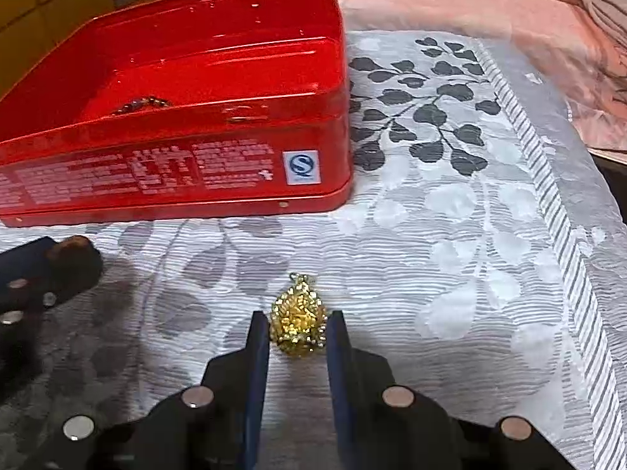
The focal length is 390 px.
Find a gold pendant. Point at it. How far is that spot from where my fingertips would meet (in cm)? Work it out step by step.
Where the fingertips would meet: at (300, 337), depth ≈ 12.9 cm
Gold pendant: at (298, 317), depth ≈ 12.3 cm
Forward = object depth - fingertip depth = 12.3 - 12.9 = -0.6 cm
Right of the fingertips ≈ -0.1 cm
Down from the fingertips ≈ -0.9 cm
Distance = √(forward² + right² + down²) = √((-0.6)² + (-0.1)² + (-0.9)²) = 1.1 cm
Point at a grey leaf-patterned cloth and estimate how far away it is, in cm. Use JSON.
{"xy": [455, 208], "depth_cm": 18.8}
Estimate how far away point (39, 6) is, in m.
1.136
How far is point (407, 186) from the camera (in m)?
0.202
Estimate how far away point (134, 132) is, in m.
0.161
